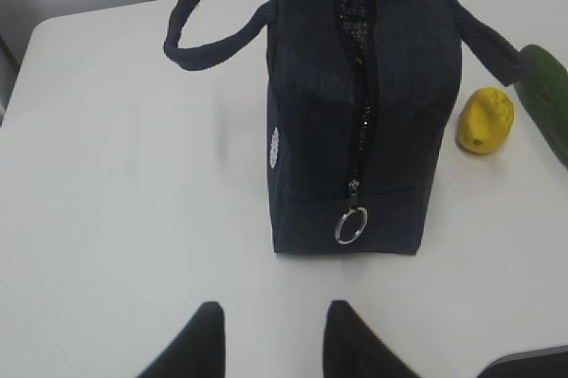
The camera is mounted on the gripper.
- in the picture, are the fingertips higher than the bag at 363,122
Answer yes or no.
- No.
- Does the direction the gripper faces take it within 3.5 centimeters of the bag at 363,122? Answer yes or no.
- no
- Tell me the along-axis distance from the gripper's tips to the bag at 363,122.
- It's 7.2 inches.
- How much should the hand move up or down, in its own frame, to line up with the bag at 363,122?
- Shift 1.0 inches up.
